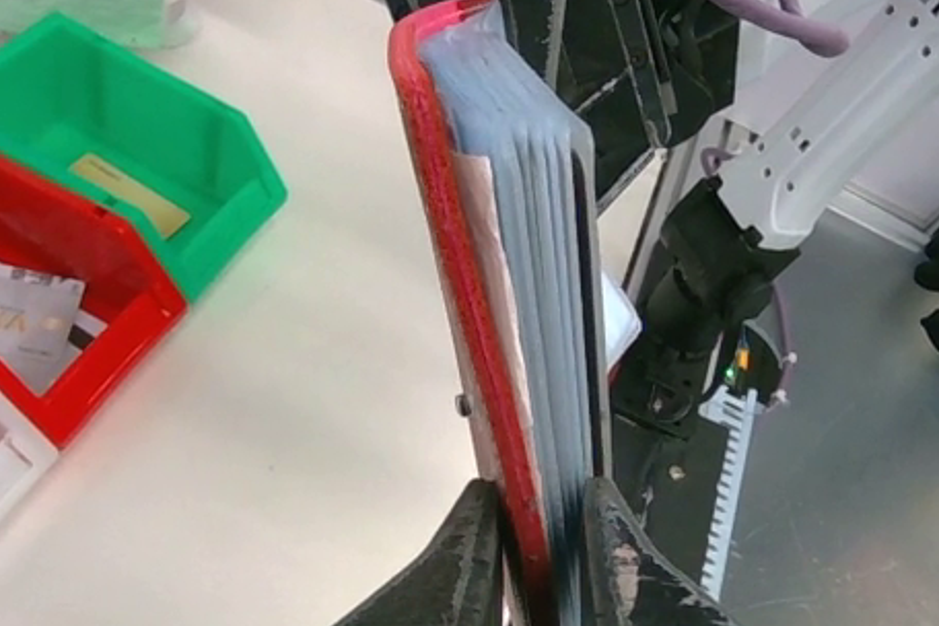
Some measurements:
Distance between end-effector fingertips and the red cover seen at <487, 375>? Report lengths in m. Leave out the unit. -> 0.038
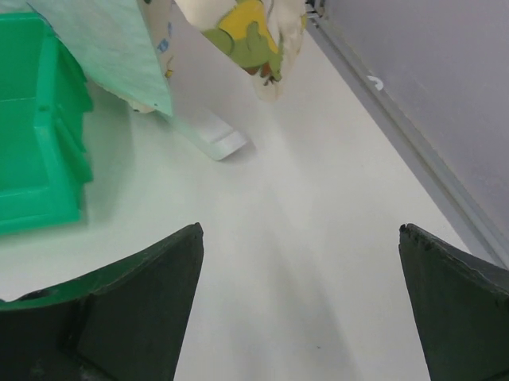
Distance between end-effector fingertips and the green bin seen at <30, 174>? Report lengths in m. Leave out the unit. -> 0.255
